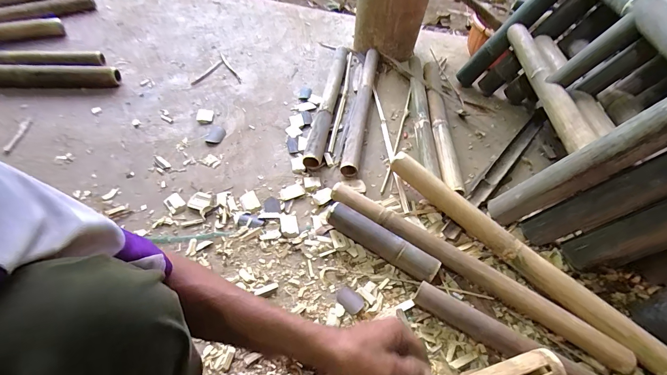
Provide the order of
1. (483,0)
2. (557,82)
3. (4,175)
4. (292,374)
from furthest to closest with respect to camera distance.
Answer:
(483,0) → (557,82) → (292,374) → (4,175)

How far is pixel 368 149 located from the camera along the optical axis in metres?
0.939

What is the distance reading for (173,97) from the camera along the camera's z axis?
40.07 inches

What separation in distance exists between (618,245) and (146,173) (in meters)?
1.096

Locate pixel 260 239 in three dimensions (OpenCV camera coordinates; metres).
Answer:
(-0.167, 0.119, 0.717)

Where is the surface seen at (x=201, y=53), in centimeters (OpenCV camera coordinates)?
(-49.9, -50.5, 118.5)

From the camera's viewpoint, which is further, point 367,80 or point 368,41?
point 368,41

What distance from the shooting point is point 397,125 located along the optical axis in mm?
1019

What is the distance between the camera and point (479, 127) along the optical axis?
1027 mm

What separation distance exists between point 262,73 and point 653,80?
1.100m

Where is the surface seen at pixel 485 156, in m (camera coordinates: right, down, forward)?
(0.457, -0.092, 0.946)

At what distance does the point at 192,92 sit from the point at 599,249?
118.9cm

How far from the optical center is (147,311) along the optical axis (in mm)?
199

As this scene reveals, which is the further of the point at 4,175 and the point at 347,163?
the point at 347,163

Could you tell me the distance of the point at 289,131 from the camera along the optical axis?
3.162 feet

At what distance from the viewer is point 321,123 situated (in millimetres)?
931

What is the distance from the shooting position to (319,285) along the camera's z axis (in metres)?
0.665

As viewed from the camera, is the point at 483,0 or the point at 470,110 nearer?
the point at 470,110

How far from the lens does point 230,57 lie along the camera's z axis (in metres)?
1.204

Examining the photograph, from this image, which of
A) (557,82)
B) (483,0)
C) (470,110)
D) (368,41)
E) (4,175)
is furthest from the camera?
(483,0)

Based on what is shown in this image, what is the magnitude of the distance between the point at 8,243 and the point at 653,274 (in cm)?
103.5

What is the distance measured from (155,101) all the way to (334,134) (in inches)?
22.88

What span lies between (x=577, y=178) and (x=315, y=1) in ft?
5.934
